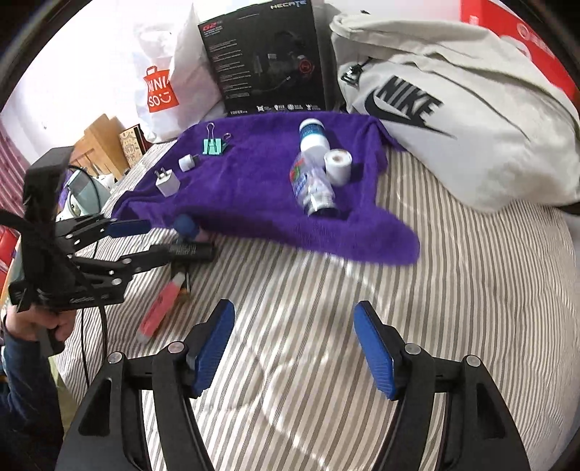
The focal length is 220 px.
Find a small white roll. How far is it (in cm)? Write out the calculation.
Position in the image: (337, 159)
Endpoints: (325, 167), (351, 167)
Span in the image = 351 - 325 = 26 px
Actual span ≈ 2.7 cm
Distance = focal length × actual span / span in the image = 220 × 2.7 / 26 = 22.8 cm
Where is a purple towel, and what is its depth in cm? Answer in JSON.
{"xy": [238, 193], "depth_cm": 26.0}
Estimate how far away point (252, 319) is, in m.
0.181
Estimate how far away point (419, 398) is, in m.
0.048
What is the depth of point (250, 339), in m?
0.171
